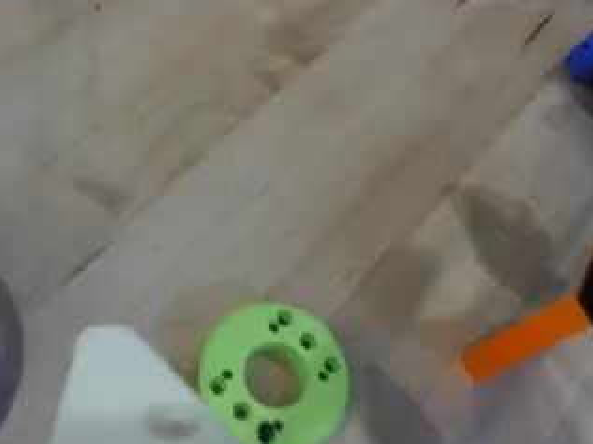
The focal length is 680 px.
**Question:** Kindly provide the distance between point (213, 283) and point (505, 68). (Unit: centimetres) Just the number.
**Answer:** 33.1

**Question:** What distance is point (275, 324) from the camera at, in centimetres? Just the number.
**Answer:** 42.0

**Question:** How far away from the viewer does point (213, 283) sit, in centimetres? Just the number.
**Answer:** 44.1

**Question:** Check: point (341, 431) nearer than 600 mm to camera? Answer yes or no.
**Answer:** Yes.

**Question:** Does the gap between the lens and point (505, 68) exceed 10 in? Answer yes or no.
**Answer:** Yes.

